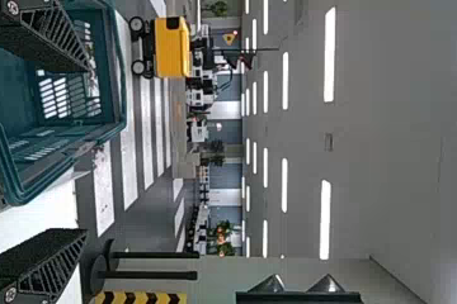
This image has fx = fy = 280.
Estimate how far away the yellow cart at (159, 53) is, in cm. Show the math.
Actual span ≈ 71.5 cm
Endpoints: (158, 18), (161, 77)
Apparent span = √((161 - 158)² + (77 - 18)²) = 59 px
Depth = focal length × actual span / apparent span = 280 × 71.5 / 59 = 339.3 cm
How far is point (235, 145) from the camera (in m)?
13.561
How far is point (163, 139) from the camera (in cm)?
550.9
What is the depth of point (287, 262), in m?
2.865
